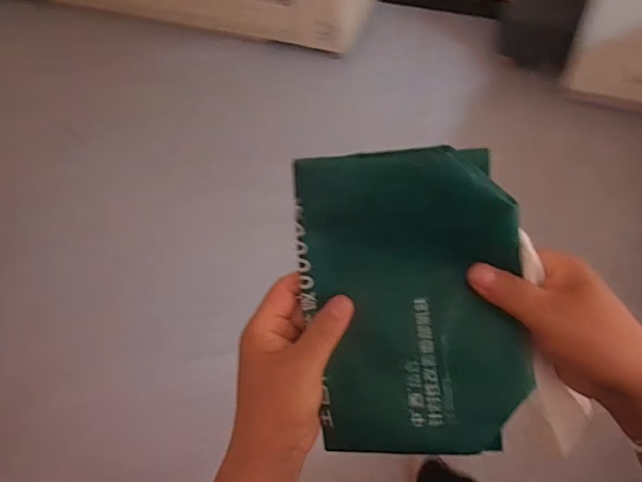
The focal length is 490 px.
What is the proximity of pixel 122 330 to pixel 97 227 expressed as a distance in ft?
1.475

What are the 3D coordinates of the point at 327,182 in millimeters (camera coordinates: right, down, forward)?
(4, -36, 303)

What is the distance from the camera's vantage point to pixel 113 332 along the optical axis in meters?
2.075

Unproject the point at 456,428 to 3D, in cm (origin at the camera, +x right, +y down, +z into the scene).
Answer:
(8.4, 11.5, 30.1)

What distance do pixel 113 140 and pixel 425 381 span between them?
6.719 feet

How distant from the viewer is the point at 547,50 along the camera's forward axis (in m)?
1.728

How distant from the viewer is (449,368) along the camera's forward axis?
30.9cm

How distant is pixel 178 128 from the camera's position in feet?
7.215

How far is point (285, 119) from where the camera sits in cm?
235.0

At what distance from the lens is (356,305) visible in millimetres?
322

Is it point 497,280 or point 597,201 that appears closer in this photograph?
point 497,280

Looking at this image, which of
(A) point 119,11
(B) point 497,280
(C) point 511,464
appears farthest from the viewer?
(A) point 119,11

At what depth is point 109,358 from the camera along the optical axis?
2032 millimetres

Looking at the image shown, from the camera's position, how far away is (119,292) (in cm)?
210.7

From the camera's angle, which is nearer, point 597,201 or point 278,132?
point 597,201

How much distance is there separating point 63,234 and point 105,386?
628 millimetres

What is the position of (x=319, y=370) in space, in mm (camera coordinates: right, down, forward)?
(-1, 82, 308)

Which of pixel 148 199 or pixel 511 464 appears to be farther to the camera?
pixel 148 199

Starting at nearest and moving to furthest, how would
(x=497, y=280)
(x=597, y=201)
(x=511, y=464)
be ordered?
(x=497, y=280), (x=511, y=464), (x=597, y=201)

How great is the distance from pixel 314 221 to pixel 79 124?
1.970m

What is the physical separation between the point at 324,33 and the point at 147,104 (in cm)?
84.0

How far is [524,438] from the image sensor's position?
38.55 inches

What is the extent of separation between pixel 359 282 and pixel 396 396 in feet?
0.252
